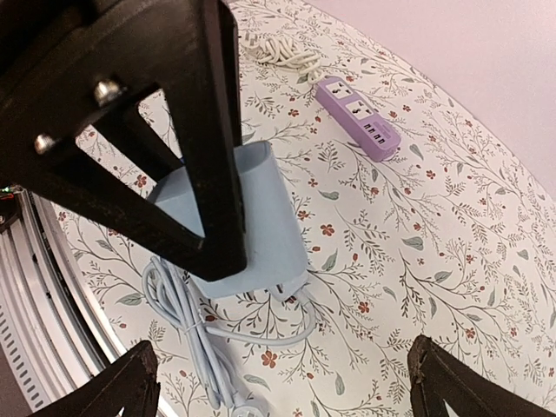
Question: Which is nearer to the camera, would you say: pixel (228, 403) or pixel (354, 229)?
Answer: Pixel (228, 403)

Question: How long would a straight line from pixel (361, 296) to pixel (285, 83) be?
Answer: 0.361 meters

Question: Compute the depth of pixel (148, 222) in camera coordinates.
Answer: 0.073 meters

